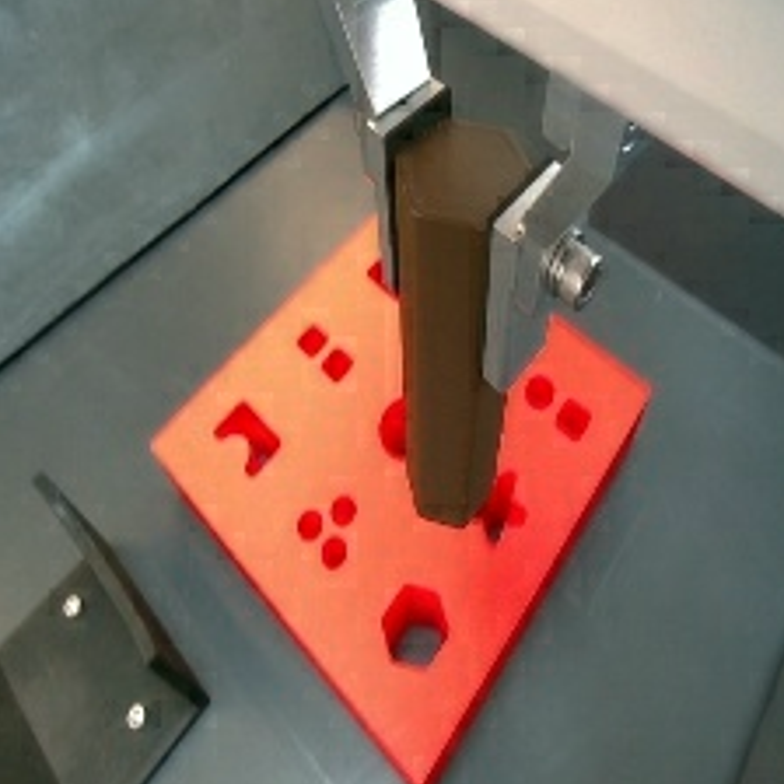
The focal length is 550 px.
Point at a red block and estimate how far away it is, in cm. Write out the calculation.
Position in the image: (292, 453)
Endpoints: (202, 393), (545, 589)
Apparent size = √((545 - 202)² + (589 - 393)²) = 395 px
Real size ≈ 23.5 cm
Depth = focal length × real size / apparent size = 550 × 23.5 / 395 = 32.7 cm
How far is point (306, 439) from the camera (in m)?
0.341
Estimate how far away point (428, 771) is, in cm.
26.3
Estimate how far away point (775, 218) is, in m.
0.374
